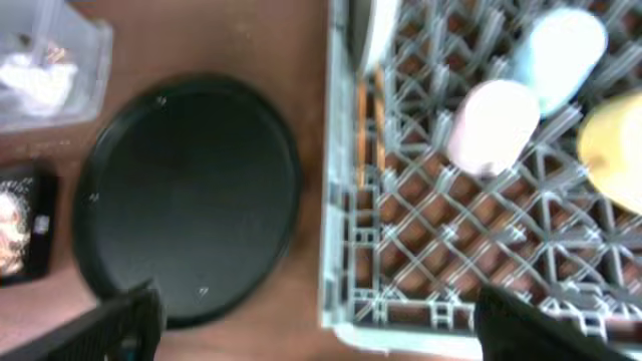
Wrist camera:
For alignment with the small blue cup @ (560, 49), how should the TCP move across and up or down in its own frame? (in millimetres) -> right by 206 mm / up by 58 mm
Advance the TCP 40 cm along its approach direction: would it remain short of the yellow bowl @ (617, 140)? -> no
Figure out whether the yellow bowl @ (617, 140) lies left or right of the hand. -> right
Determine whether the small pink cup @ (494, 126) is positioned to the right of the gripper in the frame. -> yes
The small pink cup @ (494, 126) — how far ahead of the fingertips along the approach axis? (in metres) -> 0.200 m
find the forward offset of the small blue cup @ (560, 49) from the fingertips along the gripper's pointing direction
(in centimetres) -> 22.8 cm
